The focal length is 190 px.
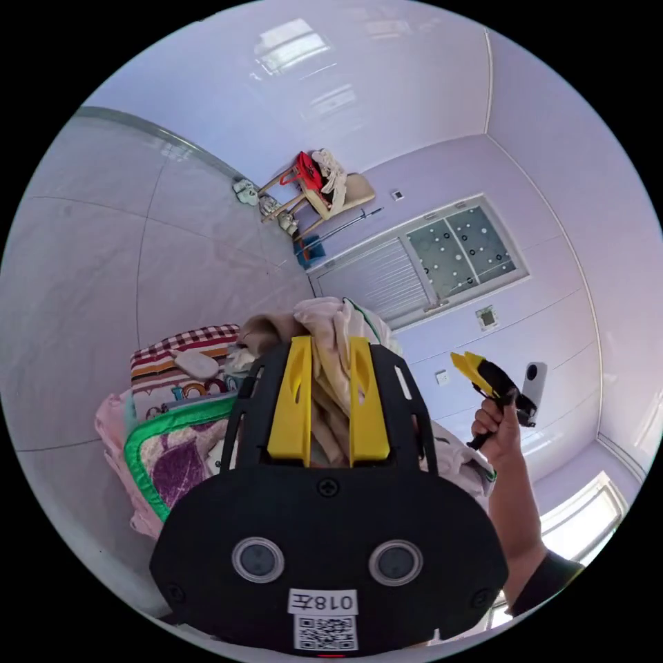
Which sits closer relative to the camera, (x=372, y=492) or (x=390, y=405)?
(x=372, y=492)

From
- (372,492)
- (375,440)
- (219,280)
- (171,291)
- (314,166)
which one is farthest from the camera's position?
(314,166)

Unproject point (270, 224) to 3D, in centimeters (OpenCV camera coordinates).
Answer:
(-60.0, -107.3, 160.1)

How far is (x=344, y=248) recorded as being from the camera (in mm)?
1796

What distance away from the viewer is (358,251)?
1.795 metres

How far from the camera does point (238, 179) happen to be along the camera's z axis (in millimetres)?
1314

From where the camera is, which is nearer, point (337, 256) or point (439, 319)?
point (439, 319)

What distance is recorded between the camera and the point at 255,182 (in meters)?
1.434

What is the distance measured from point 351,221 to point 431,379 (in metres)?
1.657

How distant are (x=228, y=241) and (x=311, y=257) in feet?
3.003

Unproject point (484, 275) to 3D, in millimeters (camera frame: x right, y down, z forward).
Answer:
(1329, -546, 1349)

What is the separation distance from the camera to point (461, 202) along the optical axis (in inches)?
53.08

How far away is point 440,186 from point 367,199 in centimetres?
77.0

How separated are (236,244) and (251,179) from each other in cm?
89.0

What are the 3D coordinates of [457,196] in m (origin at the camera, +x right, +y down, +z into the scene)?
(1.201, -1.362, 1.345)

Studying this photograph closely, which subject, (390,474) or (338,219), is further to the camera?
(338,219)

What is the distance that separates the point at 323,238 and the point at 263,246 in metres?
0.650

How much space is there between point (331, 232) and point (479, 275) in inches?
57.30

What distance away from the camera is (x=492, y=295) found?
131.8 centimetres

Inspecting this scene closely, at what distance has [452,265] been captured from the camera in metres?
1.468

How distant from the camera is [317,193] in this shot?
136.1 centimetres

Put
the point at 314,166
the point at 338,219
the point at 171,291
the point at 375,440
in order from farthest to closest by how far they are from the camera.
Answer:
1. the point at 338,219
2. the point at 314,166
3. the point at 171,291
4. the point at 375,440

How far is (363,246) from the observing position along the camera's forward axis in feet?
5.807
